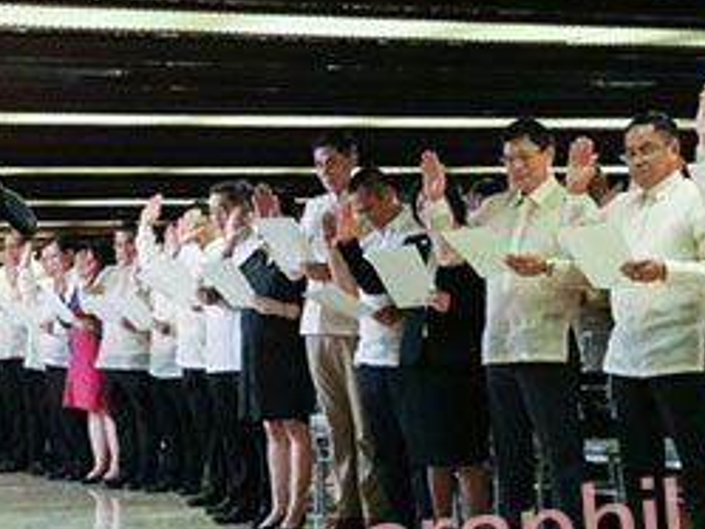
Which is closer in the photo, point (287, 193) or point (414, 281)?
point (414, 281)

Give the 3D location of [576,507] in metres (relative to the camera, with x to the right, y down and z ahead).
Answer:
(0.73, 0.80, 5.49)

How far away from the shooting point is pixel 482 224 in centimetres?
598

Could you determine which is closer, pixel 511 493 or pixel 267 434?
pixel 511 493

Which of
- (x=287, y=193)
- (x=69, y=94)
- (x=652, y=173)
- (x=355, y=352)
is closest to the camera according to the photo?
(x=652, y=173)

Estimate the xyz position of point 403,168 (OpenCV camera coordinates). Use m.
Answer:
(0.42, -0.82, 14.14)

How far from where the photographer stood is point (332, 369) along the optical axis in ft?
22.5

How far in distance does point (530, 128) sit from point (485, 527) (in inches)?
57.1

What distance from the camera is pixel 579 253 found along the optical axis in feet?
15.9

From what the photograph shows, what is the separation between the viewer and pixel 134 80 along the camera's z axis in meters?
9.39

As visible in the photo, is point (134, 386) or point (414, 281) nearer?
point (414, 281)

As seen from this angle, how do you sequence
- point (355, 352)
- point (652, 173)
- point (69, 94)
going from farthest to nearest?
point (69, 94) → point (355, 352) → point (652, 173)

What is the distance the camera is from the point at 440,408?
613cm

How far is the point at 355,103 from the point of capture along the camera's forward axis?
10631 mm

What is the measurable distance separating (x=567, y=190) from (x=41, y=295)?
535 centimetres

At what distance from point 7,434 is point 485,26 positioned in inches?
216

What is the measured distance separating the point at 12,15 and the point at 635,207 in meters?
3.53

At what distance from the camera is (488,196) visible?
6461 mm

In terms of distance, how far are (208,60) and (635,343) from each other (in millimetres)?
4277

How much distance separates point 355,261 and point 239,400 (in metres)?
1.56

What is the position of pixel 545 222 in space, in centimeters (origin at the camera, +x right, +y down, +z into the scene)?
(65, -14, 568)

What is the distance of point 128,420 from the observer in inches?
394

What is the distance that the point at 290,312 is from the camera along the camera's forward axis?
23.3 ft
